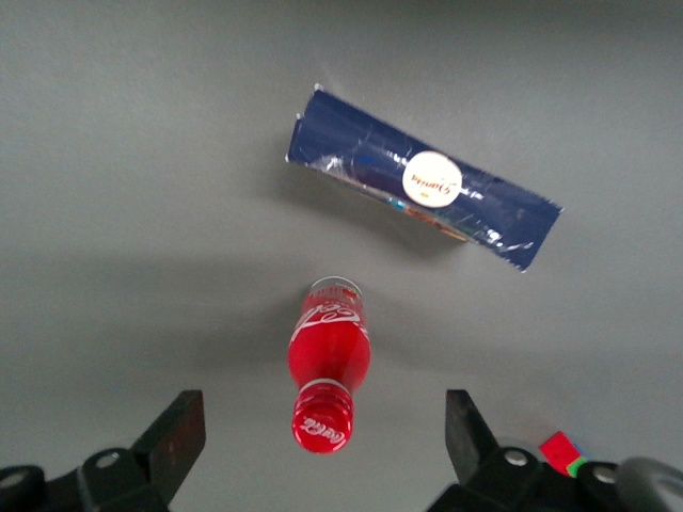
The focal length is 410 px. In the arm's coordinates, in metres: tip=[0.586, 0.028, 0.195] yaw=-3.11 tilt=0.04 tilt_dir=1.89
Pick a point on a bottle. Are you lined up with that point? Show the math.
Bottle: at (329, 364)
Going straight down, the gripper lands at: (329, 313)
Gap right in the picture ≈ 0.000 m
Gap up in the picture ≈ -0.017 m
Picture right, in the arm's axes = (cos(yaw), sin(yaw)) = (cos(-3.11), sin(-3.11)) = (-1.000, -0.032)
Picture up, in the arm's axes = (-sin(yaw), cos(yaw)) = (0.032, -1.000)
Move = gap right * picture right + gap up * picture up = 0.000 * (-1.000, -0.032) + (-0.017) * (0.032, -1.000) = (-0.001, 0.017) m
New position = tip + move = (0.586, 0.028) + (-0.001, 0.017) = (0.585, 0.045) m
Distance to move = sqrt((-0.001)^2 + 0.017^2) = 0.017 m
Lined up (within 0.02 m)? 0.017 < 0.02, so yes
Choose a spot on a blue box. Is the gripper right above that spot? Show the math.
Blue box: at (424, 178)
Going straight down, the gripper lands at: (329, 313)
Gap right in the picture ≈ 0.054 m
Gap up in the picture ≈ 0.081 m
Picture right, in the arm's axes = (cos(yaw), sin(yaw)) = (cos(-3.11), sin(-3.11)) = (-1.000, -0.032)
Picture up, in the arm's axes = (-sin(yaw), cos(yaw)) = (0.032, -1.000)
Move = gap right * picture right + gap up * picture up = 0.054 * (-1.000, -0.032) + 0.081 * (0.032, -1.000) = (-0.051, -0.083) m
New position = tip + move = (0.586, 0.028) + (-0.051, -0.083) = (0.535, -0.055) m
Distance to move = sqrt((-0.051)^2 + (-0.083)^2) = 0.097 m
Lined up (within 0.02 m)? 0.097 >= 0.02, so no
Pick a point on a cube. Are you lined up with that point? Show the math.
Cube: at (562, 448)
Going straight down, the gripper lands at: (329, 313)
Gap right in the picture ≈ 0.205 m
Gap up in the picture ≈ -0.161 m
Picture right, in the arm's axes = (cos(yaw), sin(yaw)) = (cos(-3.11), sin(-3.11)) = (-1.000, -0.032)
Picture up, in the arm's axes = (-sin(yaw), cos(yaw)) = (0.032, -1.000)
Move = gap right * picture right + gap up * picture up = 0.205 * (-1.000, -0.032) + (-0.161) * (0.032, -1.000) = (-0.210, 0.154) m
New position = tip + move = (0.586, 0.028) + (-0.210, 0.154) = (0.376, 0.182) m
Distance to move = sqrt((-0.210)^2 + 0.154^2) = 0.260 m
Lined up (within 0.02 m)? 0.260 >= 0.02, so no
